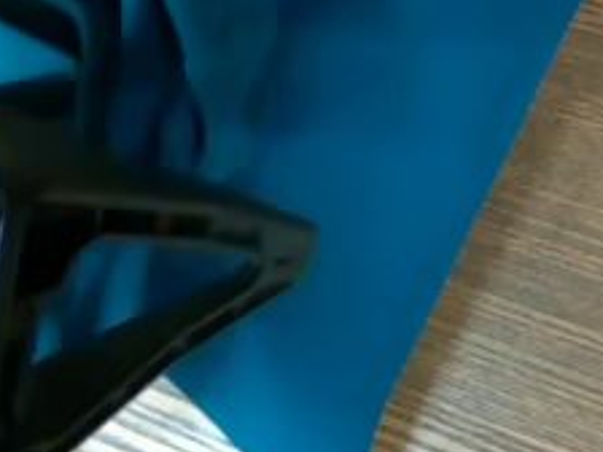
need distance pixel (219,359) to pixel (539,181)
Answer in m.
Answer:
I'd say 0.110 meters.
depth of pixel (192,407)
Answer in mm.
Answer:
Pixel (192,407) sits about 305 millimeters away.
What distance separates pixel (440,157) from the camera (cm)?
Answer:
Around 22.7 centimeters.
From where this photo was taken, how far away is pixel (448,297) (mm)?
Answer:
That's 259 millimeters.
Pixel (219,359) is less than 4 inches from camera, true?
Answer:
Nope
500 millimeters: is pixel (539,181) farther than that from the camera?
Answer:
Nope
